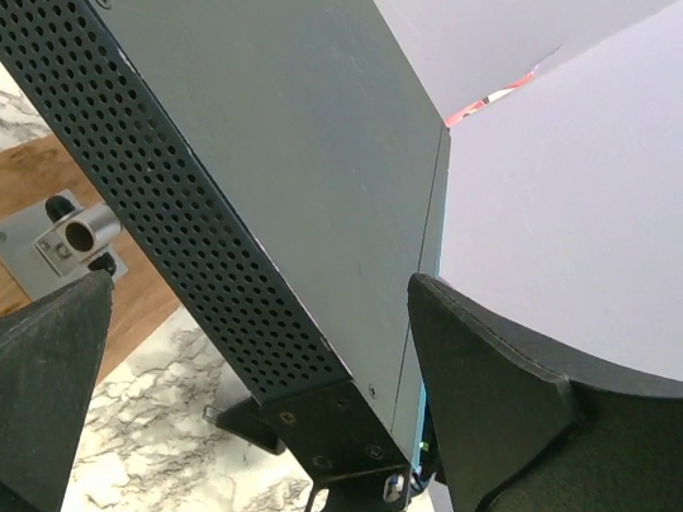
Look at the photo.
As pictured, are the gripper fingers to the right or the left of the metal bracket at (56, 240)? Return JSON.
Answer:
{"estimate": "right"}
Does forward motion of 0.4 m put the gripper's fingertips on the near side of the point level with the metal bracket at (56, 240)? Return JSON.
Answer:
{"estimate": false}
